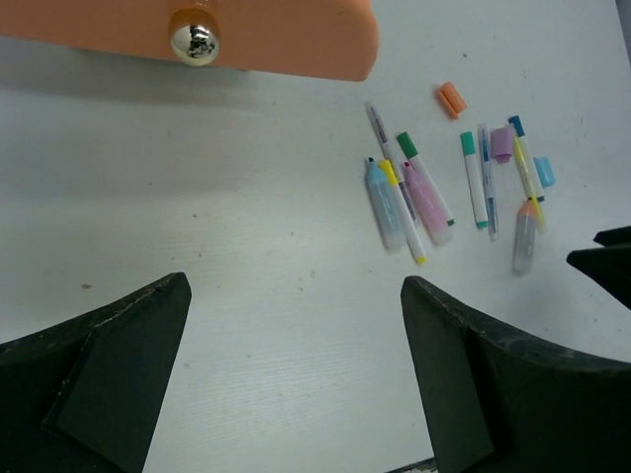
> distance camera pixel (x=94, y=80)
Use centimetres. No need to be exact. Just the number.
34
> Which object, pixel (x=112, y=379) or the orange drawer at (x=295, y=43), has more distance to the camera?
orange drawer at (x=295, y=43)
> I need to know which of pixel (x=280, y=359) and pixel (x=385, y=219) is farther from the camera.
pixel (x=385, y=219)
> Find the distance between pixel (x=562, y=80) and the camera. Use centimetres. No need to be exact. Just the number.
61
> does pixel (x=49, y=222) sit closer to the lens than pixel (x=328, y=127) does
Yep
> How far is it from pixel (x=49, y=222) over to the orange drawer at (x=295, y=43)? Use centimetres. No need to be exact. Just the number.
25
